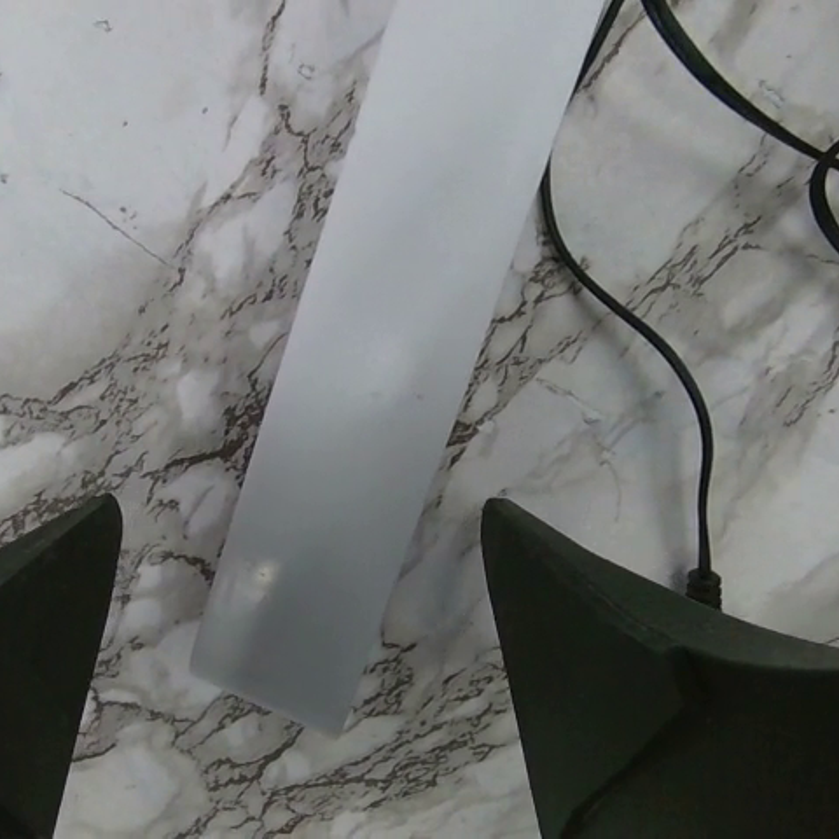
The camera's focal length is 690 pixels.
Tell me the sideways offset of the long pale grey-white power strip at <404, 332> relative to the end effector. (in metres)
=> right by 0.019 metres
